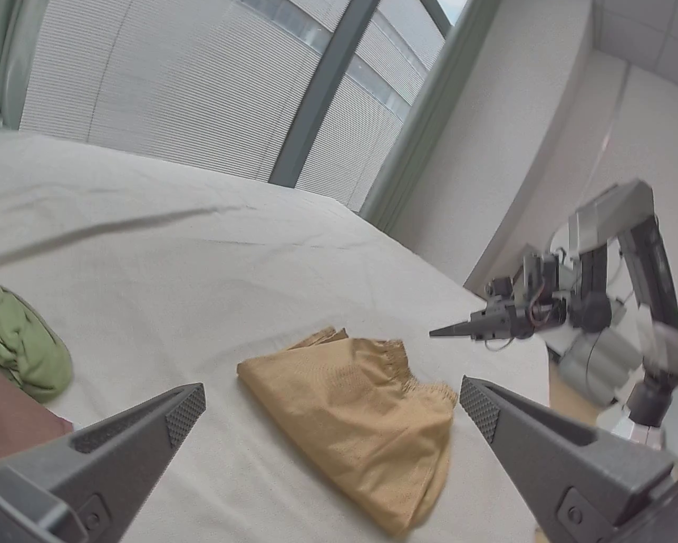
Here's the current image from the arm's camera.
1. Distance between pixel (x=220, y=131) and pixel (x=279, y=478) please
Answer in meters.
1.355 meters
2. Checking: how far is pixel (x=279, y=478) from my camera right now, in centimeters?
23.0 centimeters
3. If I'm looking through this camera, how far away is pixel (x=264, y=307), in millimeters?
451 millimeters
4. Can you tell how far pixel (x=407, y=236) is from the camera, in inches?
88.0 inches
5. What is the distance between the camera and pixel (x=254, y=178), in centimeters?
143.3 centimeters
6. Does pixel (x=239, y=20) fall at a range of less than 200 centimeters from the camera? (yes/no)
yes
